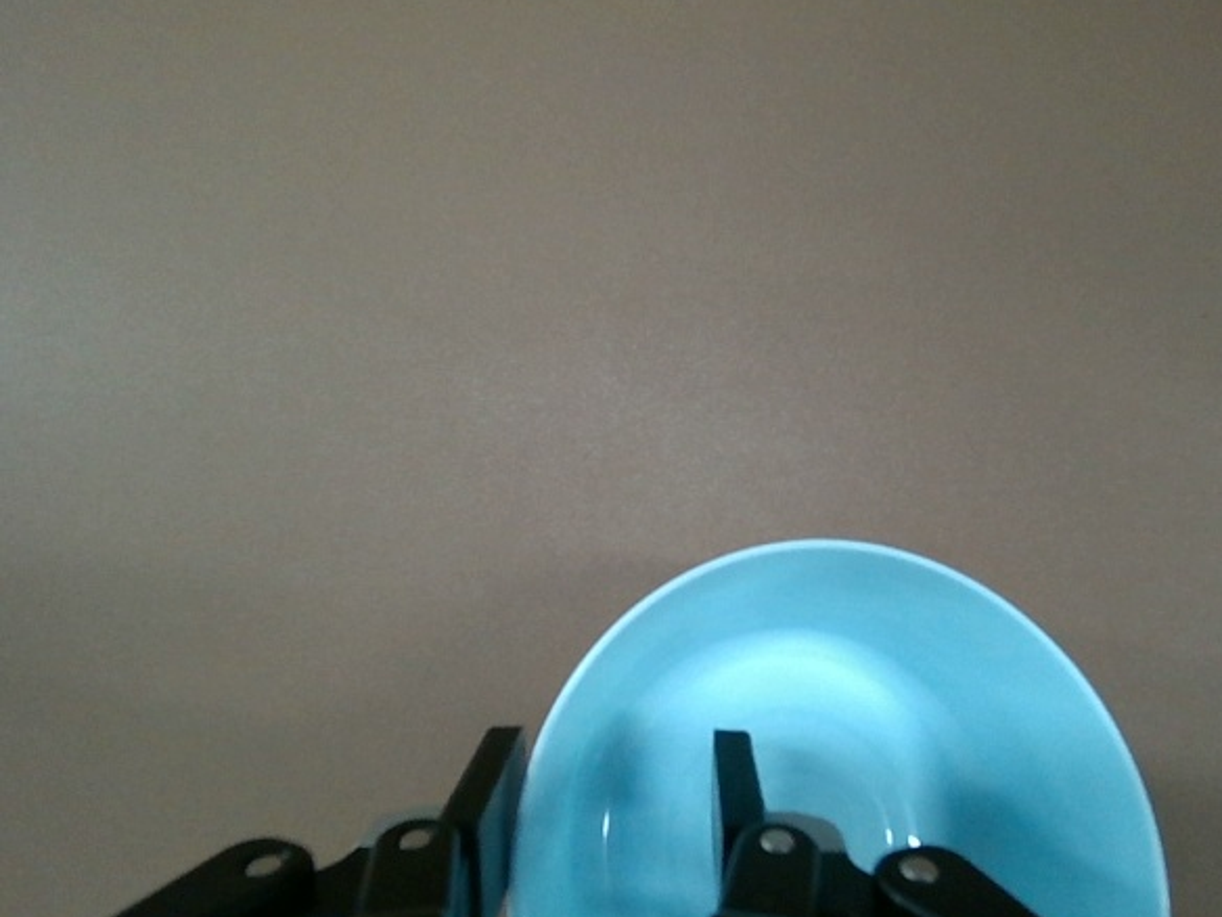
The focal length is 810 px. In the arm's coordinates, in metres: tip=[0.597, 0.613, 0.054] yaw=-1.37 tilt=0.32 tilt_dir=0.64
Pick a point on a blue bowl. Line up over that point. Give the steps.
Blue bowl: pixel (913, 712)
Going straight down, the gripper lands at: (651, 746)
Gap right in the image ≈ 0.064 m
Gap up in the image ≈ 0.008 m
Image right, in the arm's axes = (cos(yaw), sin(yaw)) = (cos(-1.37), sin(-1.37)) = (0.199, -0.980)
Image up, in the arm's axes = (-sin(yaw), cos(yaw)) = (0.980, 0.199)
Move = gap right × image right + gap up × image up = 0.064 × (0.199, -0.980) + 0.008 × (0.980, 0.199) = (0.021, -0.061) m
Target = tip + move = (0.597, 0.613) + (0.021, -0.061) = (0.618, 0.552) m
Distance to move = √(0.021² + (-0.061)²) = 0.065 m
Already lined up (within 0.02 m)? 0.065 ≥ 0.02, so no
